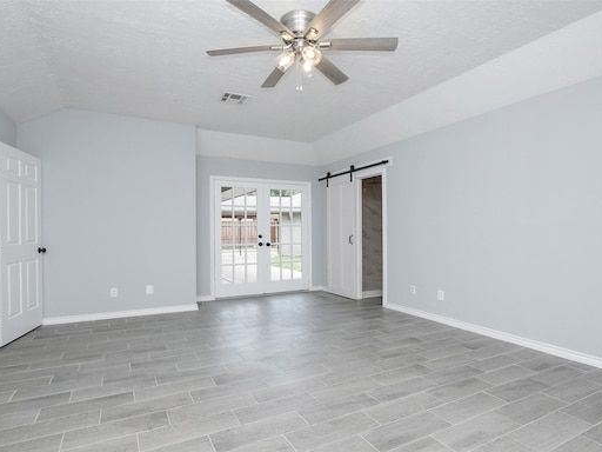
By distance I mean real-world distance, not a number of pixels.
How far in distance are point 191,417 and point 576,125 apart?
12.9 feet

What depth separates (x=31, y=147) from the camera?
4307mm

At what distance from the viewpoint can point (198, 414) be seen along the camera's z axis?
86.6 inches

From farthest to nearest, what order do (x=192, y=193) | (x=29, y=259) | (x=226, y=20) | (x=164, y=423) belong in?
(x=192, y=193) → (x=29, y=259) → (x=226, y=20) → (x=164, y=423)

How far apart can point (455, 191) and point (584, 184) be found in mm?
1318

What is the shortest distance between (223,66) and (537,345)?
4.08m

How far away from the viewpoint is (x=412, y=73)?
3.57 metres

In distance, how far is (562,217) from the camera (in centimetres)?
322

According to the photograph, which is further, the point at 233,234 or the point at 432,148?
the point at 233,234

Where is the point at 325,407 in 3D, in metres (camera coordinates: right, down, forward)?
(0.16, 1.20, 2.29)

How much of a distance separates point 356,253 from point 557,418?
3821 millimetres

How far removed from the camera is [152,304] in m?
4.85

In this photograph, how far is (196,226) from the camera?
18.9ft

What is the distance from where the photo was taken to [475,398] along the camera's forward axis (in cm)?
242

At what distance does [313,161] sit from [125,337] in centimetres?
442

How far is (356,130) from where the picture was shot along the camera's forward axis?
5.31m

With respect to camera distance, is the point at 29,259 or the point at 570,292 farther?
the point at 29,259

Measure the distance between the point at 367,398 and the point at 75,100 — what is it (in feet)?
15.0

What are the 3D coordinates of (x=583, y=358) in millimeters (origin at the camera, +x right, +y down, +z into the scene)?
(2469, 1156, 3062)

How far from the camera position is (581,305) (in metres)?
3.10

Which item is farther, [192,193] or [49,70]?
[192,193]

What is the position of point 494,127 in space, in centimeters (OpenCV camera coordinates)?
(210, -107, 379)

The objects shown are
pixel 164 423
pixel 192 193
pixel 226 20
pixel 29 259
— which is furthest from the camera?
pixel 192 193
